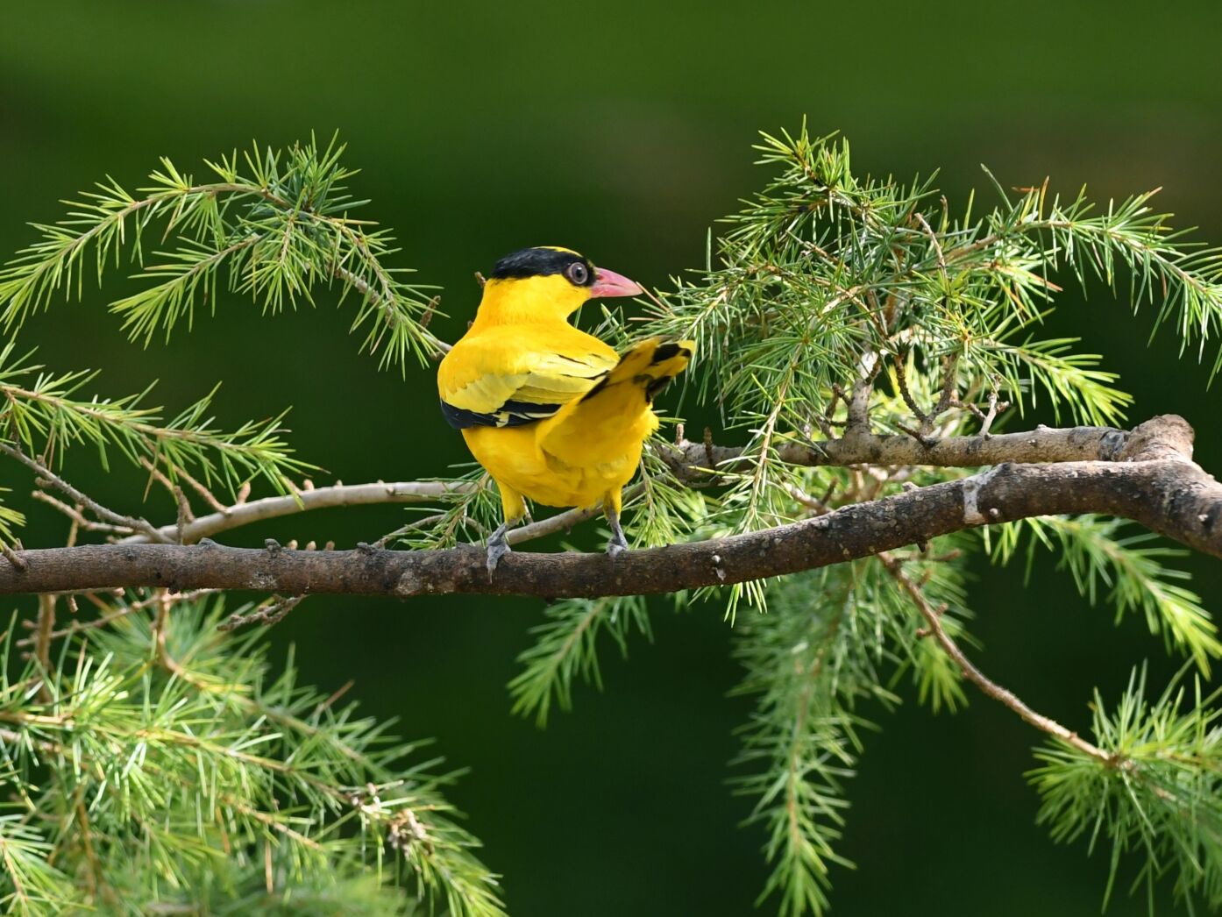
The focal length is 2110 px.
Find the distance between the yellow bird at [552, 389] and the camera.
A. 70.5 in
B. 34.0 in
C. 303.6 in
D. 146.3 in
B
